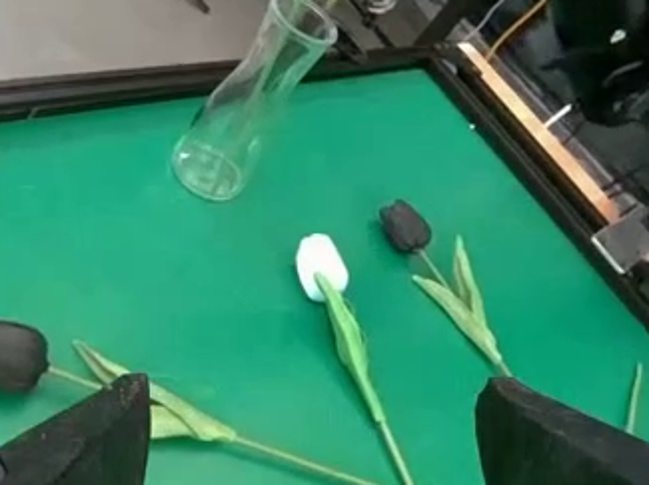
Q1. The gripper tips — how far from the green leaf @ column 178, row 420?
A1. 10.4 inches

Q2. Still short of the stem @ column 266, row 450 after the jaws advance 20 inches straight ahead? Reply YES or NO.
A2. NO

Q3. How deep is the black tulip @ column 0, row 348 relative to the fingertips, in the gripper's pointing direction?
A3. 7.7 inches

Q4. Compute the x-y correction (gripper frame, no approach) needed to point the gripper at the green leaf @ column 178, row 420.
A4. left: 1.7 inches, then down: 5.3 inches

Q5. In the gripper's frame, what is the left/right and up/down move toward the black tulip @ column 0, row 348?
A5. left: 5.0 inches, then down: 3.1 inches

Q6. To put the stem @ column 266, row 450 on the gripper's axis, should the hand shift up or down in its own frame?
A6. down

